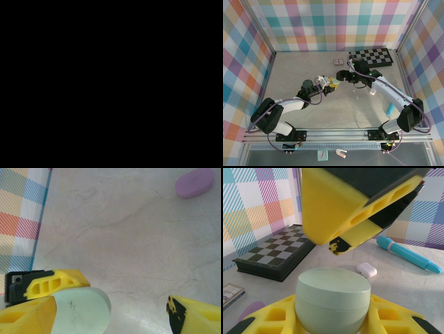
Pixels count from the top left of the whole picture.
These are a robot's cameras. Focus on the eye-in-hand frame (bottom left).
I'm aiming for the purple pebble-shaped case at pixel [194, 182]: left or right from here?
right
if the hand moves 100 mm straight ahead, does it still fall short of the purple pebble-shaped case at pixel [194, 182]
Yes
